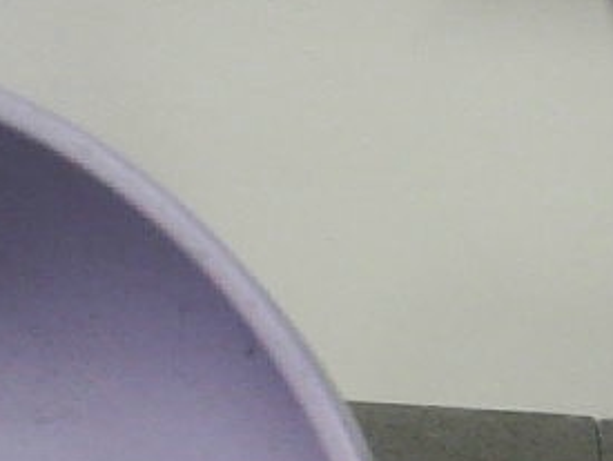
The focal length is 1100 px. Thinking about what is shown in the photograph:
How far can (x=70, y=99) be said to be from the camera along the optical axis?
0.659m

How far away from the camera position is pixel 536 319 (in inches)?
25.93

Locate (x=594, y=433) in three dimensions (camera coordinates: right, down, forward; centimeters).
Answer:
(17.5, 12.3, 65.8)

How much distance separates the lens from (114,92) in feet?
2.139

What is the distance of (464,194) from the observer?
2.092 feet

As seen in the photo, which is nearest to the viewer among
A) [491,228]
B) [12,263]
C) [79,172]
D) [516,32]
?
[79,172]

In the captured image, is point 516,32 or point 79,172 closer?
point 79,172

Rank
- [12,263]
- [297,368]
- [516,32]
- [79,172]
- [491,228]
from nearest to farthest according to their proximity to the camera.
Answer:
[297,368] < [79,172] < [12,263] < [516,32] < [491,228]

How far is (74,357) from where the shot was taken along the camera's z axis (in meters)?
0.167

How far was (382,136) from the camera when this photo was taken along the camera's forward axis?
0.633m

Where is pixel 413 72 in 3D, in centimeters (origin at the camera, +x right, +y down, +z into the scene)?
(6.0, -8.7, 61.7)

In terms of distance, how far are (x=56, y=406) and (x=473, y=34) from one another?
1.543 feet

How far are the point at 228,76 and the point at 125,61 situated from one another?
5.8 cm

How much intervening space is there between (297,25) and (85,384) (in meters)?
0.471

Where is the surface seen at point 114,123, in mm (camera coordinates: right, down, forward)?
(-109, -61, 659)

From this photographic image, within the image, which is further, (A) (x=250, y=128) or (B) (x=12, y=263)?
(A) (x=250, y=128)

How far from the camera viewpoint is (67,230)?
145 millimetres

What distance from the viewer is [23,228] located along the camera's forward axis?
5.89 inches

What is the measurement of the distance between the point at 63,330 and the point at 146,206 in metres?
0.058

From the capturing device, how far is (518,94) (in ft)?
2.005

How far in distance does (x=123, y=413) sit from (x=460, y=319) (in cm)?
51.7

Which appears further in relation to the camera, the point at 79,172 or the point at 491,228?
the point at 491,228

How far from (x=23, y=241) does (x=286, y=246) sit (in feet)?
1.695
